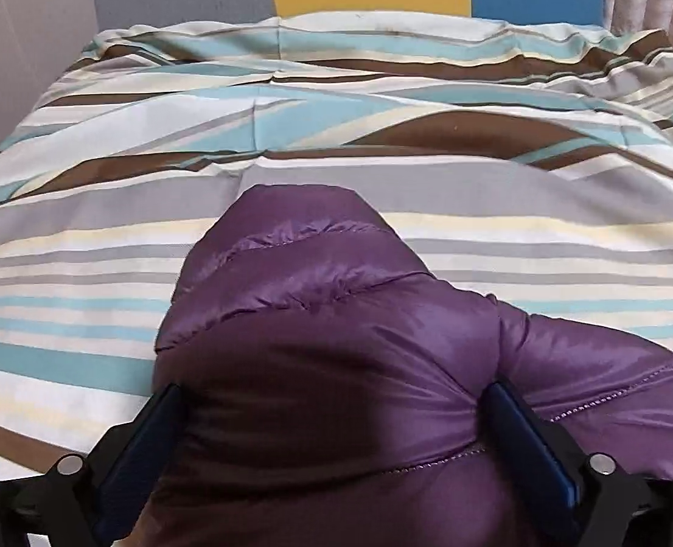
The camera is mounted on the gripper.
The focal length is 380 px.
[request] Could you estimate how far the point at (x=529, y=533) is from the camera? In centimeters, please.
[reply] Approx. 7.4 centimeters
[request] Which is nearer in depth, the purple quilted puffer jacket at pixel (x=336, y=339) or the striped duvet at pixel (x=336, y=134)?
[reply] The purple quilted puffer jacket
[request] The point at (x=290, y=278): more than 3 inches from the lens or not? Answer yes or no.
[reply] Yes
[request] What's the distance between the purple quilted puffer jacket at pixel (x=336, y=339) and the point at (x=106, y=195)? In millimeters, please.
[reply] Approx. 235 millimeters
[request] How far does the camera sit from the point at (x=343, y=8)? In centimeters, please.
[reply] Approx. 58.4 centimeters
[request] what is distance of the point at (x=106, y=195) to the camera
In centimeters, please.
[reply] Approx. 24.1 centimeters
